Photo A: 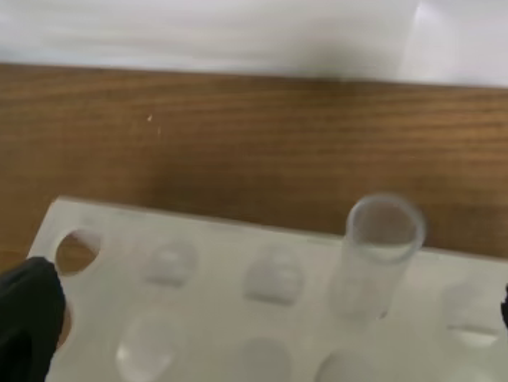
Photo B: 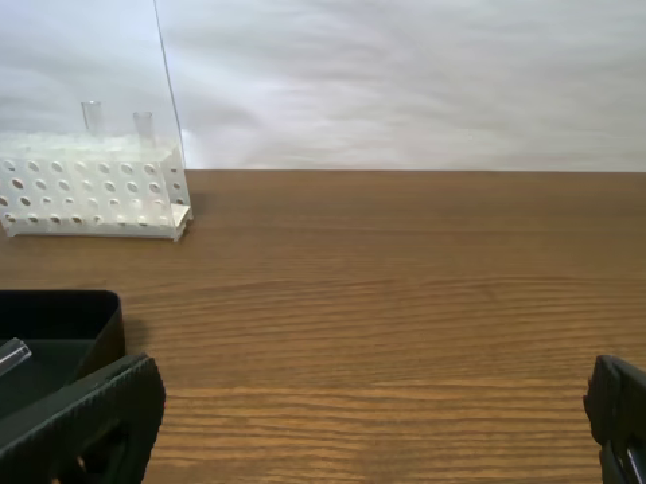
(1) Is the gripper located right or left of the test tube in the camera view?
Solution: Right.
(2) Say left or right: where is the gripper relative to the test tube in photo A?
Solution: Left.
